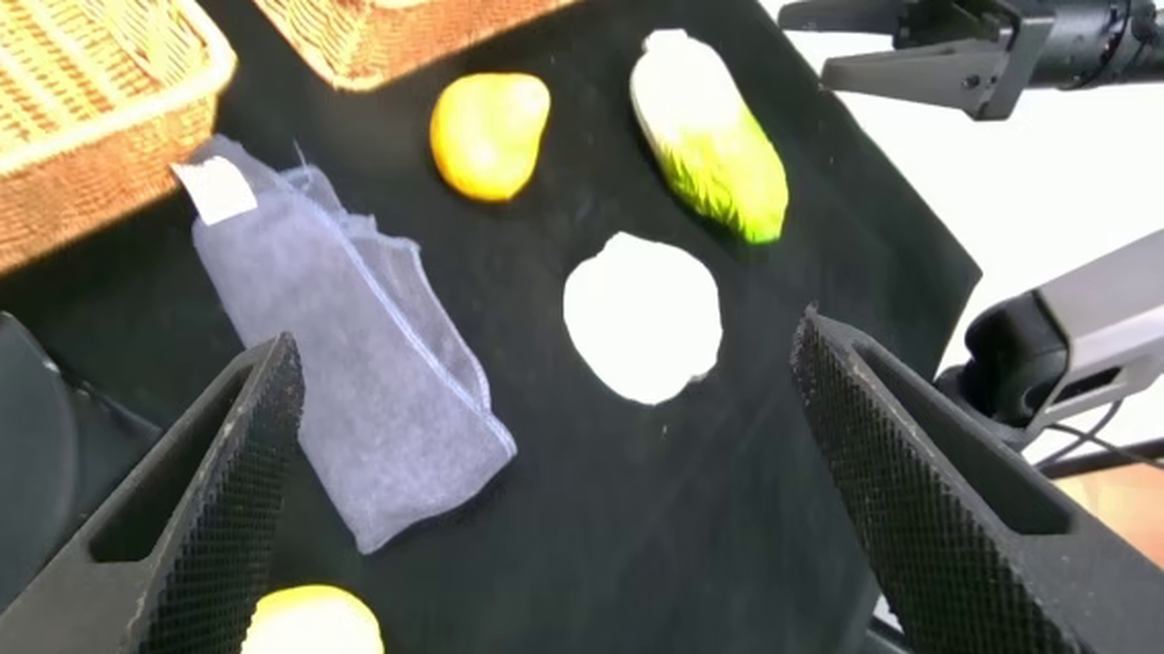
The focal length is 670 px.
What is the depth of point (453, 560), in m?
0.318
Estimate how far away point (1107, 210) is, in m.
0.658
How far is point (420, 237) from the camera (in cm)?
38.5
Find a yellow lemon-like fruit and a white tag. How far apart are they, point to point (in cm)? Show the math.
Yellow lemon-like fruit: at (490, 112), depth ≈ 38.4 cm
White tag: at (214, 184), depth ≈ 30.7 cm
Gap across the image ≈ 14.2 cm
Depth gap = 38.4 − 30.7 = 7.7 cm
Straight-line distance = √(gap across the image² + depth gap²) = √(14.2² + 7.7²) = 16.2 cm
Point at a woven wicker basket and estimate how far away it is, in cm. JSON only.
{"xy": [46, 95], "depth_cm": 31.0}
